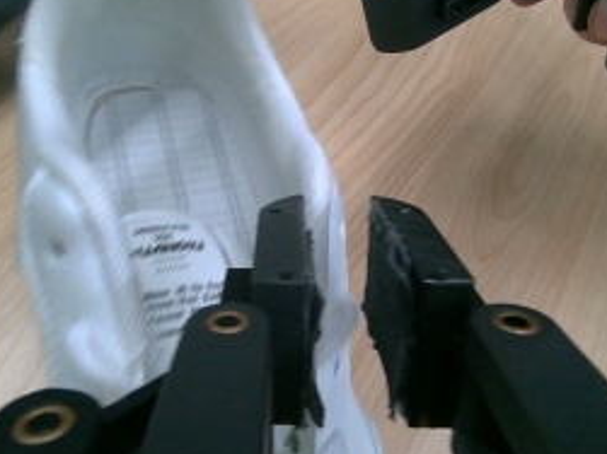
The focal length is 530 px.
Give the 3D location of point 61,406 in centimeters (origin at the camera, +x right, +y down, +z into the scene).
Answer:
(-2.8, 2.1, 6.0)

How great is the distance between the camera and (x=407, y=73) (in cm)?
29.9

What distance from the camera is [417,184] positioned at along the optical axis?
0.868 feet

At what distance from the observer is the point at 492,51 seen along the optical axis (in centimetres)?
33.4

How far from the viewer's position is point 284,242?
0.092 metres

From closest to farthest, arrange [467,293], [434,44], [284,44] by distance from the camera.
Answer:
[467,293] < [284,44] < [434,44]

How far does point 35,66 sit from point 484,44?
280 mm

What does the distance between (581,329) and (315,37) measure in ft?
0.664

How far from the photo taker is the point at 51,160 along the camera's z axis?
0.407 ft

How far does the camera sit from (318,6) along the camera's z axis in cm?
30.1

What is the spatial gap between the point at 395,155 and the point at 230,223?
0.440ft

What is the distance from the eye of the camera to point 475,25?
0.341 m

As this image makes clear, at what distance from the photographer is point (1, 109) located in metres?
0.210

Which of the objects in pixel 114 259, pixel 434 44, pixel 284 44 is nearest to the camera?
pixel 114 259

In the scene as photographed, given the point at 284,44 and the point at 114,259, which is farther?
the point at 284,44

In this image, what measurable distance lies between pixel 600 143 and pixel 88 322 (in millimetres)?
321

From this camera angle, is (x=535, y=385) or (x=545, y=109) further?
(x=545, y=109)

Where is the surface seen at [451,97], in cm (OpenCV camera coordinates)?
(8.3, -7.3, 30.2)

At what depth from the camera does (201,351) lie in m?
0.067

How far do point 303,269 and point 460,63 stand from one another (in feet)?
0.897

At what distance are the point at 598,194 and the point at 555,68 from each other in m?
0.095

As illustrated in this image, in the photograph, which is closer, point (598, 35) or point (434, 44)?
point (598, 35)

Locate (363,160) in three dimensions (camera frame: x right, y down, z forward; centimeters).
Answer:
(2.9, -3.3, 26.0)
